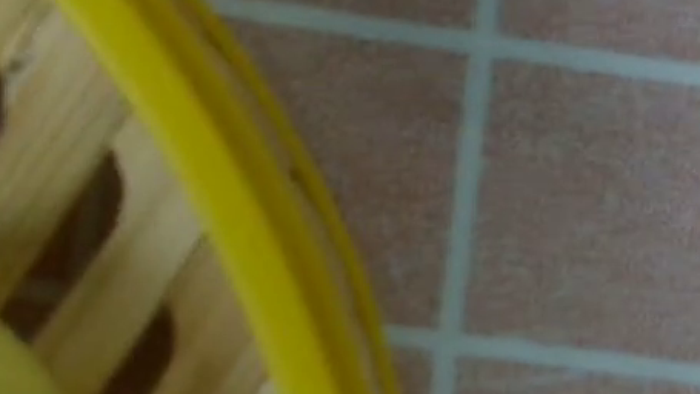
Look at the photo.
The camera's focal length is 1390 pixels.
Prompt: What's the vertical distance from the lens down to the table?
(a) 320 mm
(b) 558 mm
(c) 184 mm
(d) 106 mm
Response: c

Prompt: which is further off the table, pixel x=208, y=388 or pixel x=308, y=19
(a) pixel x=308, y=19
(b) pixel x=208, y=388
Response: b

